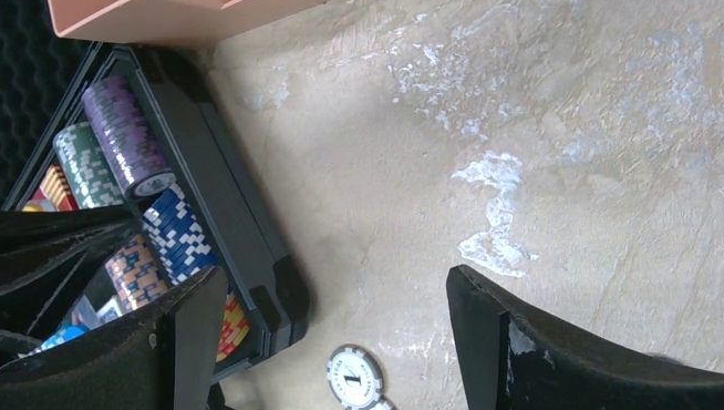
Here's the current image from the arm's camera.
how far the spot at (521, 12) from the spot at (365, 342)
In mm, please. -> Close to 193 mm.
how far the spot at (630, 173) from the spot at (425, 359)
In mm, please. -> Close to 139 mm.
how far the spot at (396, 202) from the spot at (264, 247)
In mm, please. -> Close to 84 mm.
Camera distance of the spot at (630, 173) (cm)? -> Approximately 19.9 cm.
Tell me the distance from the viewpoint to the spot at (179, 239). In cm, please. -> It's 26.8 cm away.
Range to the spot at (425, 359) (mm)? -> 265 mm.
